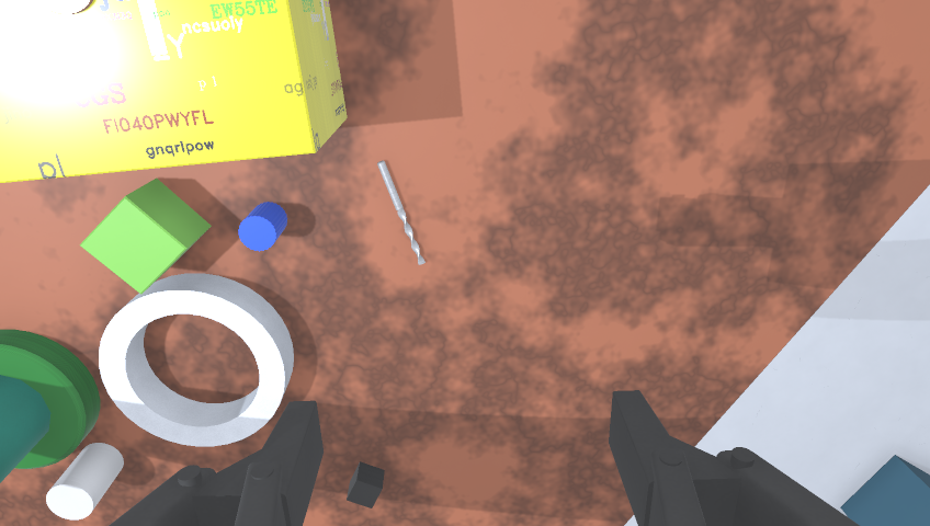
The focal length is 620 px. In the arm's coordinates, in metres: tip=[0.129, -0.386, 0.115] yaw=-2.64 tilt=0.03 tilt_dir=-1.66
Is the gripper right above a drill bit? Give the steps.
Drill bit: pixel (399, 208)
Where the gripper would land: (451, 197)
Error right in the image ≈ -0.029 m
Error up in the image ≈ -0.003 m
Image right, in the arm's axes = (cos(yaw), sin(yaw)) = (cos(-2.64), sin(-2.64)) = (-0.877, -0.481)
Image up, in the arm's axes = (-sin(yaw), cos(yaw)) = (0.481, -0.877)
Move = error right × image right + error up × image up = -0.029 × (-0.877, -0.481) + (-0.003) × (0.481, -0.877) = (0.024, 0.017) m
New position = tip + move = (0.129, -0.386) + (0.024, 0.017) = (0.153, -0.369) m
Distance to move = √(0.024² + 0.017²) = 0.029 m
Lined up (within 0.02 m)? 0.029 ≥ 0.02, so no
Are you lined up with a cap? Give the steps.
Cap: pixel (262, 226)
Where the gripper would land: (451, 197)
Error right in the image ≈ -0.100 m
Error up in the image ≈ -0.003 m
Image right, in the arm's axes = (cos(yaw), sin(yaw)) = (cos(-2.64), sin(-2.64)) = (-0.877, -0.481)
Image up, in the arm's axes = (-sin(yaw), cos(yaw)) = (0.481, -0.877)
Move = error right × image right + error up × image up = -0.100 × (-0.877, -0.481) + (-0.003) × (0.481, -0.877) = (0.086, 0.051) m
New position = tip + move = (0.129, -0.386) + (0.086, 0.051) = (0.215, -0.335) m
Distance to move = √(0.086² + 0.051²) = 0.100 m
Lined up (within 0.02 m)? 0.100 ≥ 0.02, so no
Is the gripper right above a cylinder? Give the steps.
Cylinder: pixel (84, 481)
Where the gripper would land: (451, 197)
Error right in the image ≈ -0.228 m
Error up in the image ≈ -0.159 m
Image right, in the arm's axes = (cos(yaw), sin(yaw)) = (cos(-2.64), sin(-2.64)) = (-0.877, -0.481)
Image up, in the arm's axes = (-sin(yaw), cos(yaw)) = (0.481, -0.877)
Move = error right × image right + error up × image up = -0.228 × (-0.877, -0.481) + (-0.159) × (0.481, -0.877) = (0.123, 0.249) m
New position = tip + move = (0.129, -0.386) + (0.123, 0.249) = (0.252, -0.137) m
Distance to move = √(0.123² + 0.249²) = 0.278 m
Lined up (within 0.02 m)? 0.278 ≥ 0.02, so no
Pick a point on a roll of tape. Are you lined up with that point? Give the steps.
Roll of tape: pixel (177, 409)
Where the gripper would land: (451, 197)
Error right in the image ≈ -0.174 m
Error up in the image ≈ -0.124 m
Image right, in the arm's axes = (cos(yaw), sin(yaw)) = (cos(-2.64), sin(-2.64)) = (-0.877, -0.481)
Image up, in the arm's axes = (-sin(yaw), cos(yaw)) = (0.481, -0.877)
Move = error right × image right + error up × image up = -0.174 × (-0.877, -0.481) + (-0.124) × (0.481, -0.877) = (0.093, 0.192) m
New position = tip + move = (0.129, -0.386) + (0.093, 0.192) = (0.222, -0.194) m
Distance to move = √(0.093² + 0.192²) = 0.213 m
Lined up (within 0.02 m)? 0.213 ≥ 0.02, so no
